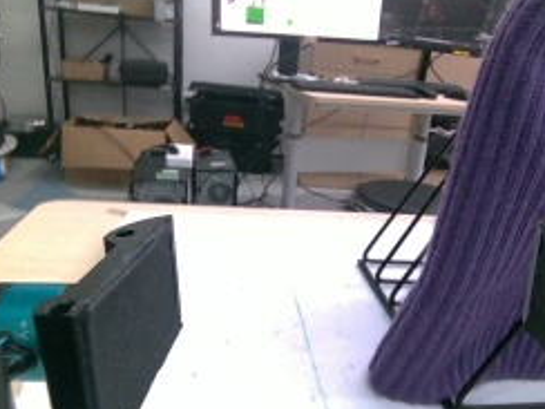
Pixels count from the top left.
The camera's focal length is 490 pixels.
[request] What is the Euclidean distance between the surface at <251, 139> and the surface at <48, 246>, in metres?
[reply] 2.582 metres
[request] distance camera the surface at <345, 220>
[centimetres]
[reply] 46.6 centimetres
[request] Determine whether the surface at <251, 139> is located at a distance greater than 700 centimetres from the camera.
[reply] no
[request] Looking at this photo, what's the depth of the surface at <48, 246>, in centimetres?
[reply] 40.6 centimetres
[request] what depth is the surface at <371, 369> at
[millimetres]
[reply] 240 millimetres
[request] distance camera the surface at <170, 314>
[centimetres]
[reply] 9.5 centimetres
